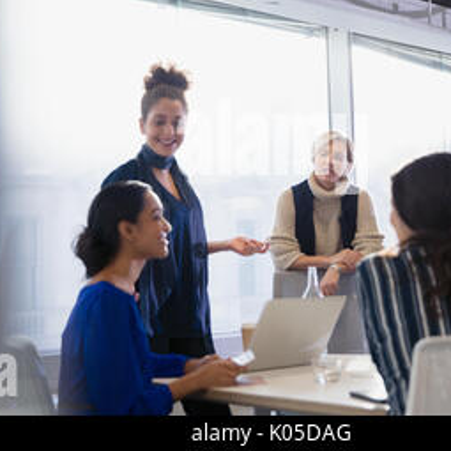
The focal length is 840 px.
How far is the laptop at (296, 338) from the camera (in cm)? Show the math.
Edge pixels: (247, 370), (345, 297)
True size ≈ 33.0 cm
Size in the image = sqrt((345 - 247)^2 + (370 - 297)^2) = 122 px
Depth = focal length * true size / size in the image = 840 * 33.0 / 122 = 227.2 cm
